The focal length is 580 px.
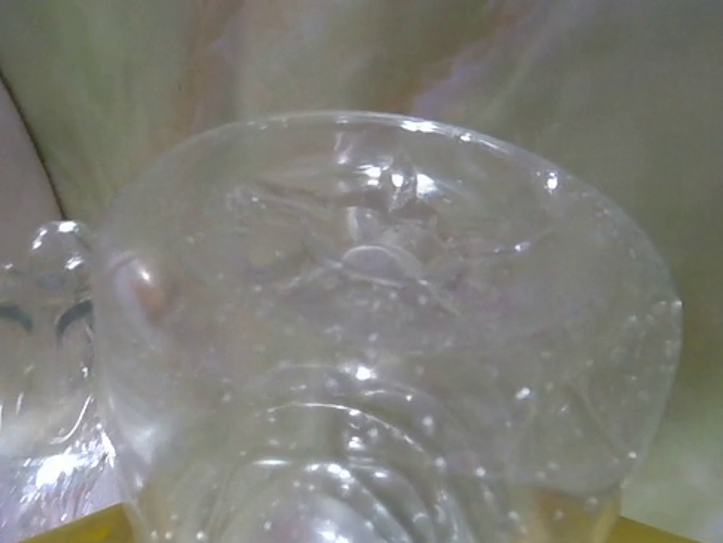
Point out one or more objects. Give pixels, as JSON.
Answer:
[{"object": "clear bottle", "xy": [383, 391]}]

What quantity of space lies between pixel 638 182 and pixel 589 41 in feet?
0.071

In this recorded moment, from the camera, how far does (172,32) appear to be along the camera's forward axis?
0.400 feet

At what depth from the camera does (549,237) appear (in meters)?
0.098

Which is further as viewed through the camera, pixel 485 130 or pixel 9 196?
pixel 9 196

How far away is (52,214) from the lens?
171 mm

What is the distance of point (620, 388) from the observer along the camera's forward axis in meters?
0.100

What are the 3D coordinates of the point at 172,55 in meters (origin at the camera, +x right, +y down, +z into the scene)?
(-0.041, -0.046, 0.125)

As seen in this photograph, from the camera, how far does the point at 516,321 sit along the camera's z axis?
0.322 feet

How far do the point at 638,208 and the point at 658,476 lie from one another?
0.051 metres

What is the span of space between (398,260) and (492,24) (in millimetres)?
39

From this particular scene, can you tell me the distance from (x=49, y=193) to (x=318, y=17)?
0.111 m

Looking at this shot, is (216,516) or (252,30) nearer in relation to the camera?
(216,516)

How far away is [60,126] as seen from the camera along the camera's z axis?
6.10 inches

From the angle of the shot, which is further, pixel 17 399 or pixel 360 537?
pixel 17 399

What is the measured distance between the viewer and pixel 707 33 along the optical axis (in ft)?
0.254

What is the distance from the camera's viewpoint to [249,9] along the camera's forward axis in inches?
4.34

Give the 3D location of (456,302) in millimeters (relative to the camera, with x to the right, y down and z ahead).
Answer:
(16, 5, 99)
